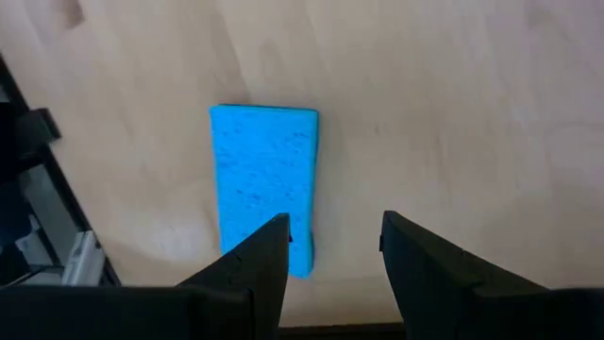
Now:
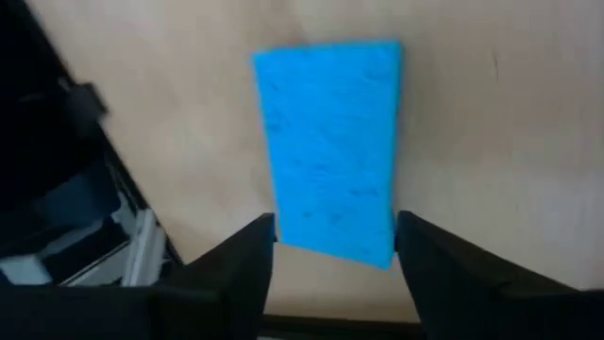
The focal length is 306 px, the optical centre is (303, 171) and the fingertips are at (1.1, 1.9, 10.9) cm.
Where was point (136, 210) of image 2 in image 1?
[74, 231]
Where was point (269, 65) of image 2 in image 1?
[222, 115]
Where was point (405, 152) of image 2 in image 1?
[319, 192]
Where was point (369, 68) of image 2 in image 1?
[295, 127]
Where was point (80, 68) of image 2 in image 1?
[35, 97]
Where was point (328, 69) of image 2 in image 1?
[267, 125]
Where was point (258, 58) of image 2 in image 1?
[213, 109]
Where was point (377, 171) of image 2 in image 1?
[300, 202]
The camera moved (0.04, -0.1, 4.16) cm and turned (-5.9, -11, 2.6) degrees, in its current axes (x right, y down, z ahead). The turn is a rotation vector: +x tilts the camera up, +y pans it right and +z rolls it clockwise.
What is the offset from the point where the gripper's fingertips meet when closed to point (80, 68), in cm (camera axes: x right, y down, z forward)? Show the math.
In image 1: (35, 97)
Lens distortion: small
Without the rotation = (35, 97) rotated by (5.9, 11, -2.6) degrees = (116, 85)
Parallax in x = 116 - 80 = 36 px
Pixels from centre = 116 - 303 = -187 px
Depth = (focal length · move right - pixels from centre · move ahead) / parallax = (306 · 0.04 - (-187) · 4.16) / 36 = (12.24 - (-777.92)) / 36 = 790.16 / 36 = 21.9 cm
Right of the camera ≈ -16.2 cm
Down from the camera ≈ -7.5 cm
Offset = (right, down, depth) - fingertips = (-16.2, -7.5, 21.9) - (1.1, 1.9, 10.9) = (-17.3, -9.4, 11.0) cm
Between the fingers? no
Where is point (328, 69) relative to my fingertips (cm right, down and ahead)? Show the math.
In image 1: (267, 125)
Lens distortion: small
Without the rotation = (267, 125) rotated by (5.9, 11, -2.6) degrees = (323, 93)
Parallax in y = 93 - 69 = 24 px
Pixels from centre = 93 - 171 = -78 px
Depth = (focal length · move down - pixels from centre · move ahead) / parallax = (306 · (-0.1) - (-78) · 4.16) / 24 = (-30.6 - (-324.48)) / 24 = 293.88 / 24 = 12.2 cm
Right of the camera = (x - centre x) · depth / focal length = (328 - 303) · 12.2 / 306 = 1.0 cm
Down from the camera = (y - centre y) · depth / focal length = (69 - 171) · 12.2 / 306 = -4.1 cm
Offset = (right, down, depth) - fingertips = (1.0, -4.1, 12.2) - (1.1, 1.9, 10.9) = (-0.1, -6.0, 1.3) cm
Between the fingers? no
